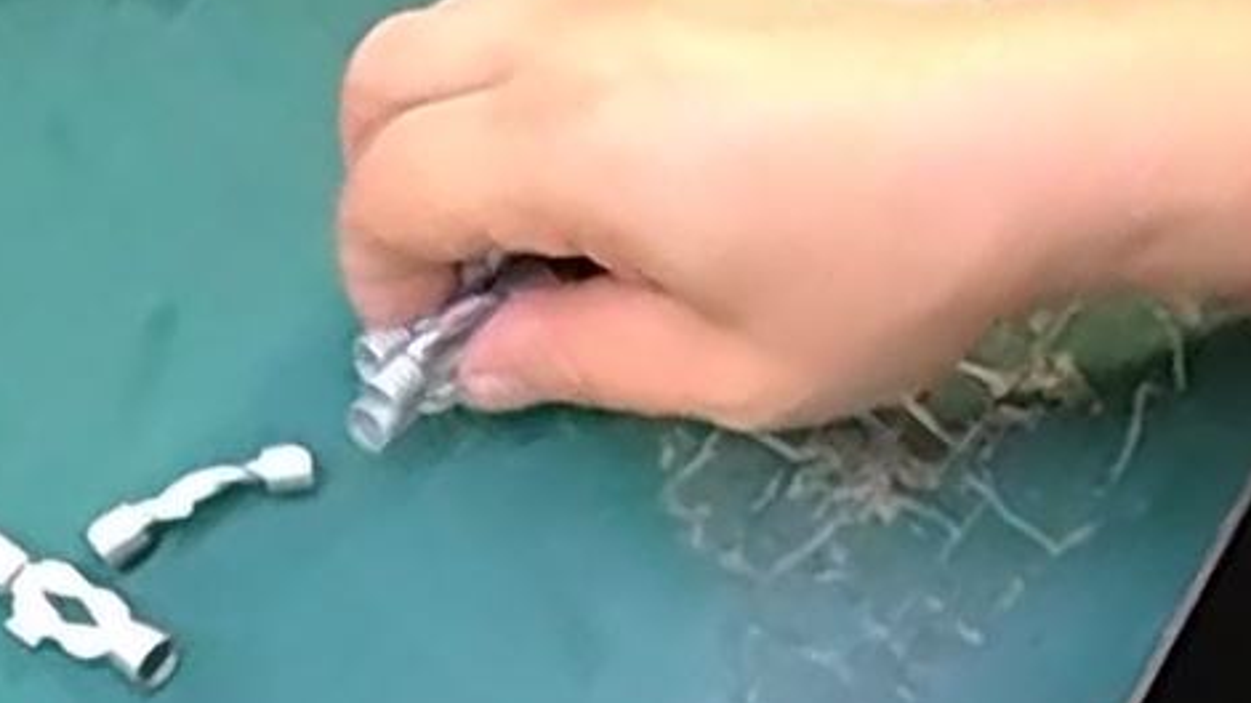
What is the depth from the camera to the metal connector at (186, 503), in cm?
32.4
